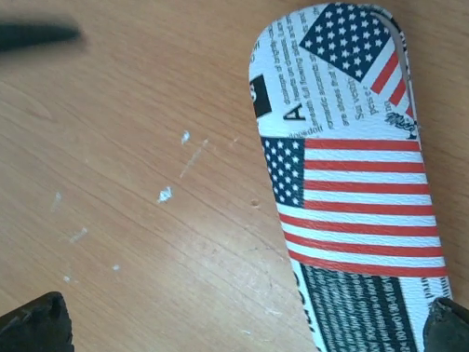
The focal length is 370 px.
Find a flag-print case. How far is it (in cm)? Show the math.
Location: (331, 95)
Edge pixels: (278, 209), (426, 182)
Apparent size = √((426 - 278)² + (209 - 182)²) = 150 px
Real size ≈ 5.7 cm
Distance = focal length × real size / apparent size = 370 × 5.7 / 150 = 14.1 cm
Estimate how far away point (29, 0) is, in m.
0.23
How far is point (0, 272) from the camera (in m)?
0.31
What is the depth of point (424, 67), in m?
0.15
